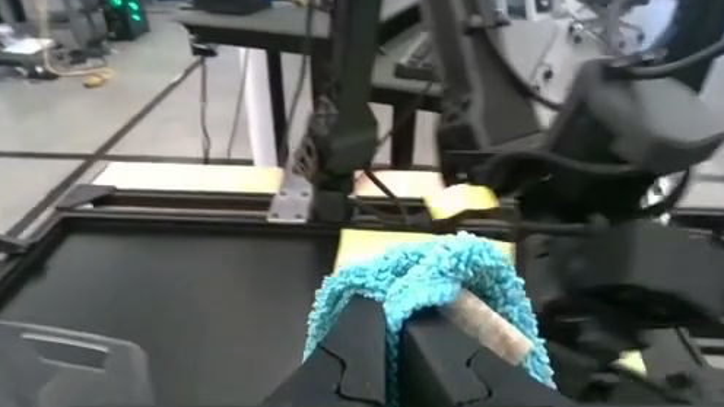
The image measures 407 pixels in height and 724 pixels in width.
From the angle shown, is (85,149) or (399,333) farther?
(85,149)

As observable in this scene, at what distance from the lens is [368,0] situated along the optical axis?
46.2 centimetres

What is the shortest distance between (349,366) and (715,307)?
0.742 ft

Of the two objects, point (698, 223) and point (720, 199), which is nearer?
point (698, 223)

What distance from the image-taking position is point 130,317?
18.92 inches

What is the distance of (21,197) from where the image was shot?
2.20 meters

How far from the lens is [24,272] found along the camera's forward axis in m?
0.54

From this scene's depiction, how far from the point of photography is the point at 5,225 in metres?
2.02

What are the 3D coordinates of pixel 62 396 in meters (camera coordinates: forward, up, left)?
(0.363, -0.157, 0.244)

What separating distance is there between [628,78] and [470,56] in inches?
4.22

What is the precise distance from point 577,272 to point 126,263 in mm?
501

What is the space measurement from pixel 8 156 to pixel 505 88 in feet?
9.90

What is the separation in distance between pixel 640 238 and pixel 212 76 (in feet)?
11.78

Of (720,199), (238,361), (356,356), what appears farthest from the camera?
(720,199)

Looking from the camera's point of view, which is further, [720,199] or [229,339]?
[720,199]

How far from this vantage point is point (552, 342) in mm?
252

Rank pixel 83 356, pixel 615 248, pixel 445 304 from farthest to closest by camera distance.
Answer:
pixel 83 356 > pixel 615 248 > pixel 445 304

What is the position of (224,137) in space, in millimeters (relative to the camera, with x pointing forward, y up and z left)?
(2659, 369, 781)

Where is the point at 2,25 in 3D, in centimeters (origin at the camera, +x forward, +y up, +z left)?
(360.9, 138.9, 280.7)

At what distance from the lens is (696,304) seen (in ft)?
0.72

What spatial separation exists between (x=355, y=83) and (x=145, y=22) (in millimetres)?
4781

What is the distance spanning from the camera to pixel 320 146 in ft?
1.86

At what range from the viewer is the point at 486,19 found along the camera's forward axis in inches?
13.22
